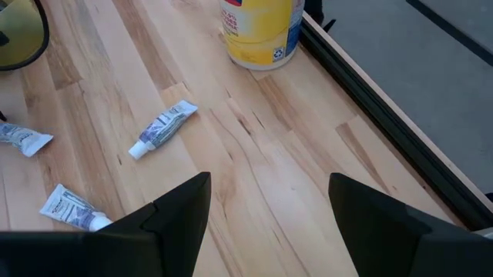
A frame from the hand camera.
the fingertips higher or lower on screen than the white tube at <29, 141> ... lower
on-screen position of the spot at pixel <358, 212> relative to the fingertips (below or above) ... below
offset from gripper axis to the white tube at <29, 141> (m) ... left: 0.292, then down: 0.059
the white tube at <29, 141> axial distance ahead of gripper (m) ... 0.203
